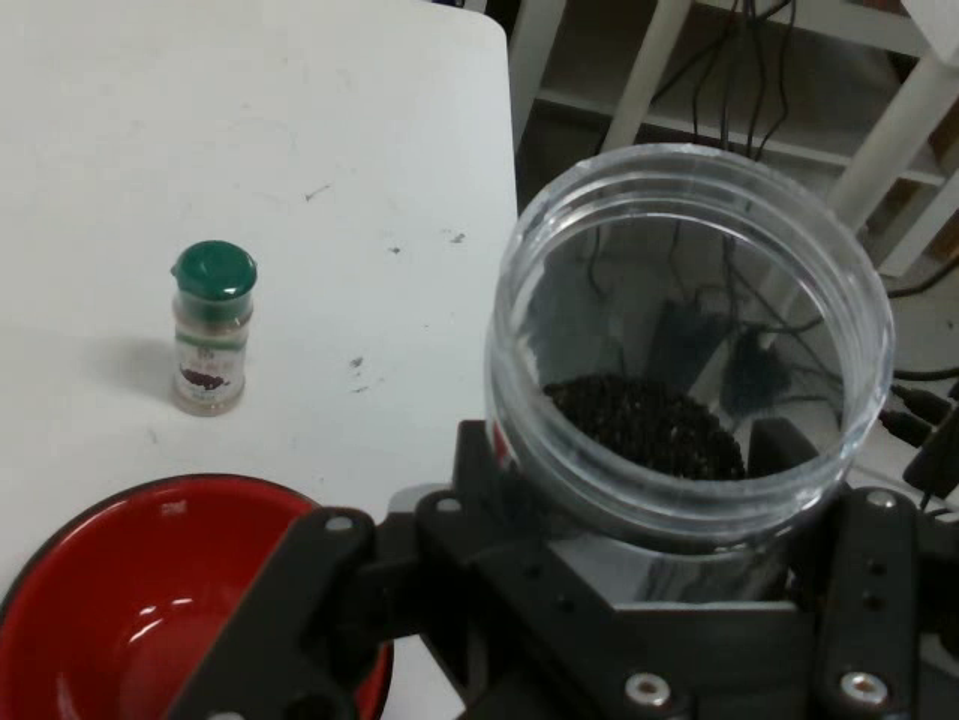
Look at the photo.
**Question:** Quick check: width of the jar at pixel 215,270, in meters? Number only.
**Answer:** 0.033

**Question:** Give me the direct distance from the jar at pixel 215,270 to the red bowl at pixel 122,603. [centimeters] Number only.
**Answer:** 15.3

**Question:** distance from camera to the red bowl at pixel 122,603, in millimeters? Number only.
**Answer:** 399

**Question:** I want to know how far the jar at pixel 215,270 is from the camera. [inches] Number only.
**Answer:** 16.6

